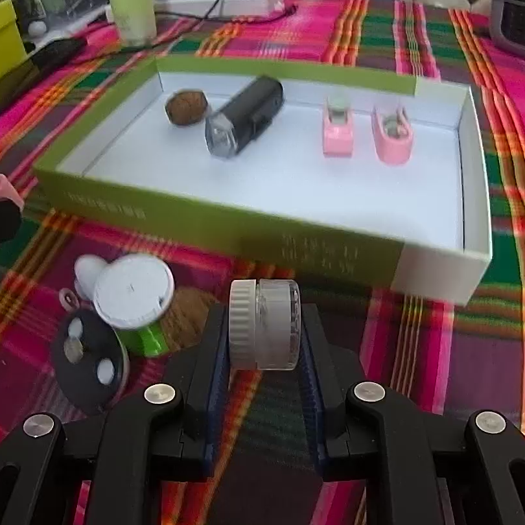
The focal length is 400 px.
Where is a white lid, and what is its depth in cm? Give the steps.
Position in the image: (265, 324)
Edge pixels: (264, 279), (264, 371)
Apparent size = 371 - 279 = 92 px
Real size ≈ 2.7 cm
Depth = focal length × real size / apparent size = 400 × 2.7 / 92 = 11.7 cm
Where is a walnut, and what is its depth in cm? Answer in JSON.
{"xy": [190, 308], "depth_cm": 14.6}
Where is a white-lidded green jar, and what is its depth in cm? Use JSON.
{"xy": [135, 293], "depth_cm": 14.9}
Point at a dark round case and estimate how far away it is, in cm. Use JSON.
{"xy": [91, 354], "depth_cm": 14.5}
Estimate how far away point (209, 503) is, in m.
0.117
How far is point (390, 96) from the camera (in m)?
0.253
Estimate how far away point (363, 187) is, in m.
0.221
